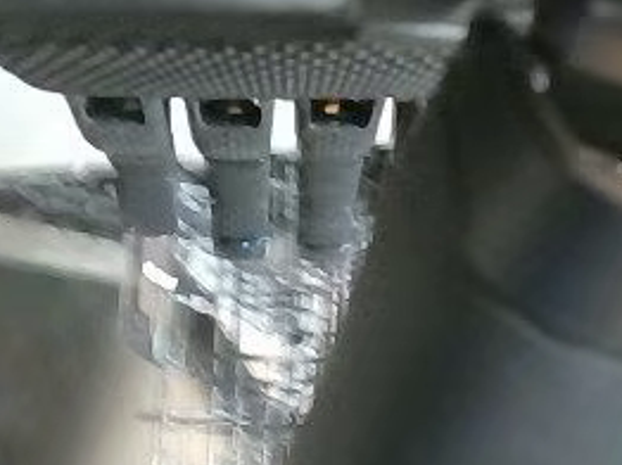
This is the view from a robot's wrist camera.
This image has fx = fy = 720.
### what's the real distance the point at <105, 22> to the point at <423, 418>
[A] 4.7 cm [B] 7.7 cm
A

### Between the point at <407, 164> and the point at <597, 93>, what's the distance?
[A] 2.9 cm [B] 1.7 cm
B

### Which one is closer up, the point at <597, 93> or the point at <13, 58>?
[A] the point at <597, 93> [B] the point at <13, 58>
A

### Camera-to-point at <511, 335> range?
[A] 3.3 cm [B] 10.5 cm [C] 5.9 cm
C

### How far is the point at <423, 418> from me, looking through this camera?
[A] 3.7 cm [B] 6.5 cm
B

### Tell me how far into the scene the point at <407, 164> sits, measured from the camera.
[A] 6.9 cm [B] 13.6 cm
A

